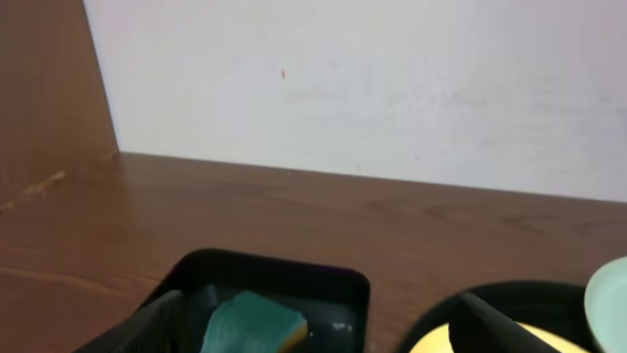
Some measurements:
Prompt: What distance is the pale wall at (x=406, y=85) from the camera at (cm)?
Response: Close to 54.6 centimeters.

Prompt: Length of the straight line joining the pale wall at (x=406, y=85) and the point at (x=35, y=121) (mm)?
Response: Straight line: 574 millimeters.

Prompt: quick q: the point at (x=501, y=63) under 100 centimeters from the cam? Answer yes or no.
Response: Yes

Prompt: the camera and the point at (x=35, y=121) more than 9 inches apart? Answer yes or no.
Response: Yes

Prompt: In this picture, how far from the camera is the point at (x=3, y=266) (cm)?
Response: Its depth is about 40.9 centimeters.

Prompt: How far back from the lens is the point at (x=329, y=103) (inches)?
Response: It's 22.8 inches away.

